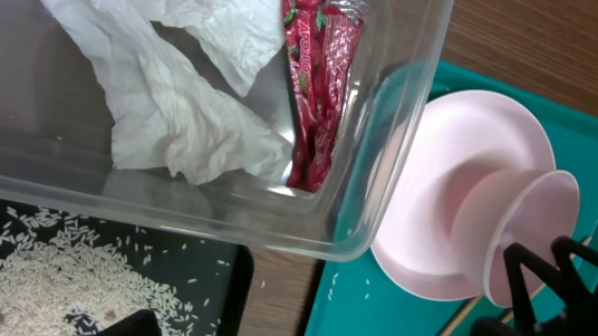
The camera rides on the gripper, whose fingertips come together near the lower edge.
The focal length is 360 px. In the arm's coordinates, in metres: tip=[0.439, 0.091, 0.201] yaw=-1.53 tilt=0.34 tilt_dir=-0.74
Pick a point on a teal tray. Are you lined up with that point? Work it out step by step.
Teal tray: at (368, 334)
Going straight down, the gripper lands at: (254, 192)
Error right in the picture ≈ 0.105 m
Error up in the picture ≈ -0.143 m
Picture right, in the arm's axes = (cos(yaw), sin(yaw)) = (cos(-1.53), sin(-1.53)) = (0.041, -0.999)
Picture up, in the arm's axes = (-sin(yaw), cos(yaw)) = (0.999, 0.041)
Move = error right · picture right + error up · picture up = 0.105 · (0.041, -0.999) + (-0.143) · (0.999, 0.041) = (-0.139, -0.111) m
Goal = tip + move = (0.439, 0.091) + (-0.139, -0.111) = (0.300, -0.020) m
Length of the move = √((-0.139)² + (-0.111)²) = 0.178 m
Lined up (within 0.02 m)? 0.178 ≥ 0.02, so no
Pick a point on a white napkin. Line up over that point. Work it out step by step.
White napkin: at (185, 128)
Going straight down, the gripper lands at: (254, 192)
Error right in the picture ≈ -0.046 m
Error up in the picture ≈ 0.047 m
Picture right, in the arm's axes = (cos(yaw), sin(yaw)) = (cos(-1.53), sin(-1.53)) = (0.041, -0.999)
Picture up, in the arm's axes = (-sin(yaw), cos(yaw)) = (0.999, 0.041)
Move = error right · picture right + error up · picture up = -0.046 · (0.041, -0.999) + 0.047 · (0.999, 0.041) = (0.045, 0.048) m
Goal = tip + move = (0.439, 0.091) + (0.045, 0.048) = (0.484, 0.139) m
Length of the move = √(0.045² + 0.048²) = 0.066 m
Lined up to begin with (within 0.02 m)? 0.066 ≥ 0.02, so no
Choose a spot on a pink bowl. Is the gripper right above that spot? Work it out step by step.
Pink bowl: at (490, 219)
Going straight down, the gripper lands at: (254, 192)
Error right in the picture ≈ 0.176 m
Error up in the picture ≈ -0.018 m
Picture right, in the arm's axes = (cos(yaw), sin(yaw)) = (cos(-1.53), sin(-1.53)) = (0.041, -0.999)
Picture up, in the arm's axes = (-sin(yaw), cos(yaw)) = (0.999, 0.041)
Move = error right · picture right + error up · picture up = 0.176 · (0.041, -0.999) + (-0.018) · (0.999, 0.041) = (-0.011, -0.177) m
Goal = tip + move = (0.439, 0.091) + (-0.011, -0.177) = (0.428, -0.086) m
Length of the move = √((-0.011)² + (-0.177)²) = 0.177 m
Lined up (within 0.02 m)? 0.177 ≥ 0.02, so no
